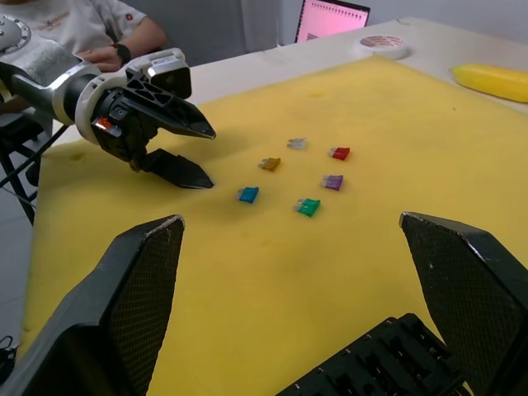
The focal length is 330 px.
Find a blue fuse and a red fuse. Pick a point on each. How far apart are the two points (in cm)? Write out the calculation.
Blue fuse: at (248, 194), depth: about 29.3 cm
Red fuse: at (340, 153), depth: about 33.5 cm
Offset across the image: about 10.2 cm
Depth offset = 33.5 - 29.3 = 4.2 cm
Straight-line distance = sqrt(offset across the image^2 + depth offset^2) = sqrt(10.2^2 + 4.2^2) = 11.0 cm
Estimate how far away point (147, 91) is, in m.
0.271
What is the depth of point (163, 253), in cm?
8.5
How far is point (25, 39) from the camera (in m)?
0.297
